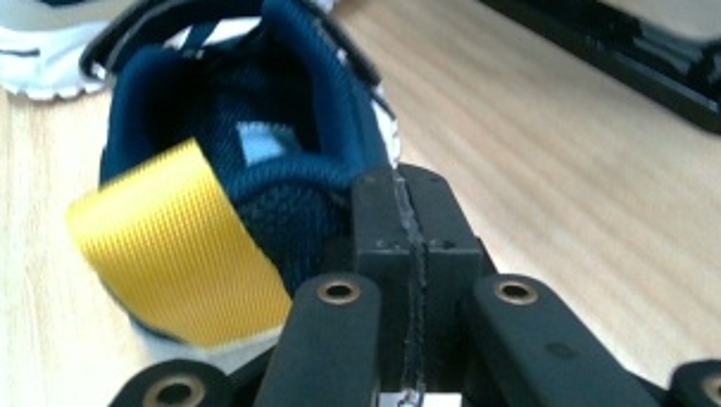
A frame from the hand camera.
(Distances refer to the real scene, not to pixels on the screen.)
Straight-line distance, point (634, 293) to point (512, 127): eight centimetres.
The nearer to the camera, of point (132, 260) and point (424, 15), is point (132, 260).
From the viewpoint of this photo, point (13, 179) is twenty-six centimetres away.
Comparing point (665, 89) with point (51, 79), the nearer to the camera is point (665, 89).
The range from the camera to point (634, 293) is seventeen centimetres.
